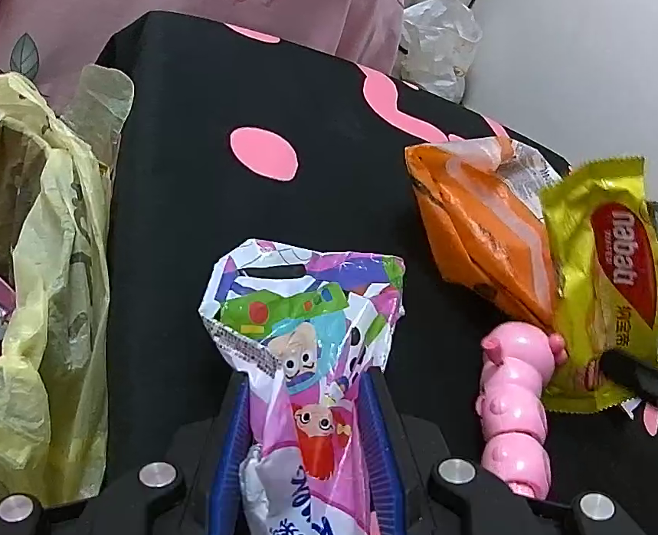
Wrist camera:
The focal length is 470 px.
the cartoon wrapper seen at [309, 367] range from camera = 4.9 in
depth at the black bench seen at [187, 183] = 8.1 in
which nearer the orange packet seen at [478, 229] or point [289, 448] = Point [289, 448]
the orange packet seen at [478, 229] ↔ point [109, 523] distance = 8.1 in
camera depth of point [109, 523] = 2.4 in
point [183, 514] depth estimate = 2.7 in
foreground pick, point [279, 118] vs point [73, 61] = Point [279, 118]
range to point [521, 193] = 10.3 in
